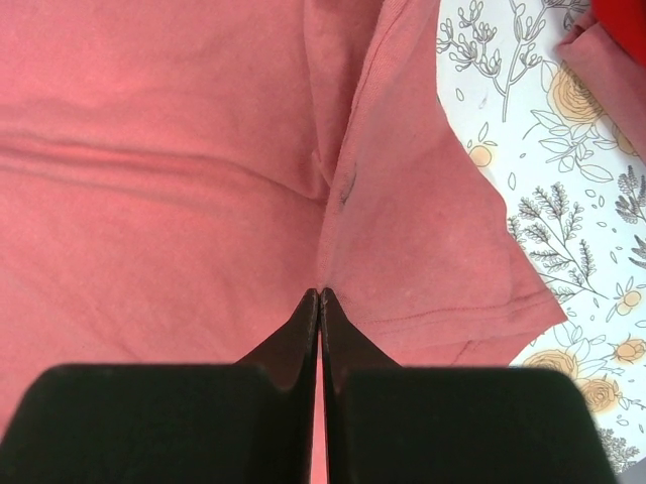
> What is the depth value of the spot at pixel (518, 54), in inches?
8.0 inches
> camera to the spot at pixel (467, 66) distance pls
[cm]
20.5 centimeters
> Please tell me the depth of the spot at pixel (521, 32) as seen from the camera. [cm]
20.0 centimeters
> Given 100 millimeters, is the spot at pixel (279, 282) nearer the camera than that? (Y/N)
N
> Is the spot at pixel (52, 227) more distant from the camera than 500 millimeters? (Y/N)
N
